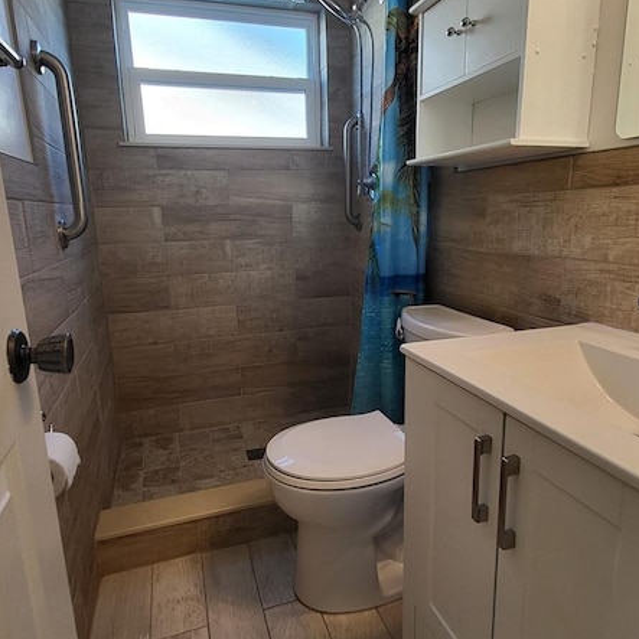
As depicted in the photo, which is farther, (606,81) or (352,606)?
(352,606)

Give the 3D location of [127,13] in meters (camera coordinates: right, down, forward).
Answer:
(-0.89, -1.42, 2.16)

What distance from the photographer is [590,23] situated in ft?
3.58

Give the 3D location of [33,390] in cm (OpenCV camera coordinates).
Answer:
(-44, 11, 72)

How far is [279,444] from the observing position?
1491 mm

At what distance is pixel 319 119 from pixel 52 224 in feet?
4.90

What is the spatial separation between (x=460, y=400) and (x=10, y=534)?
2.32ft

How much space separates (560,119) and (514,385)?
2.41 feet

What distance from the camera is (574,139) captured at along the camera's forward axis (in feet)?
3.72

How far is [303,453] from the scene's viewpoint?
144 cm

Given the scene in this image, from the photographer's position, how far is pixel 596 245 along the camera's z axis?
1.13 m

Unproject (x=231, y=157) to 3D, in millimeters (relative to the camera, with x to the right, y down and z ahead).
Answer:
(-437, -804, 2321)

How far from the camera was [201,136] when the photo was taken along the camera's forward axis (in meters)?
2.31

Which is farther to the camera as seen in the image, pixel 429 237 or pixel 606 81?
pixel 429 237

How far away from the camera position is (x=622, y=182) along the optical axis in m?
1.06

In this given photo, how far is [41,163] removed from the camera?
1408mm

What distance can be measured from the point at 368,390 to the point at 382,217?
684mm

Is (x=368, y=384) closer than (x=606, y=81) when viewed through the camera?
No

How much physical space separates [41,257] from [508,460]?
50.2 inches

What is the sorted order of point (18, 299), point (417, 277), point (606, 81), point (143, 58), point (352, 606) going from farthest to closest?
point (143, 58)
point (417, 277)
point (352, 606)
point (606, 81)
point (18, 299)

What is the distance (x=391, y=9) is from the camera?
5.29ft

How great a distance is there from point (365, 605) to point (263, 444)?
104cm

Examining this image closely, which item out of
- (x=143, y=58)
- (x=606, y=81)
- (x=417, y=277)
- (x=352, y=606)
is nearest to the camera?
(x=606, y=81)
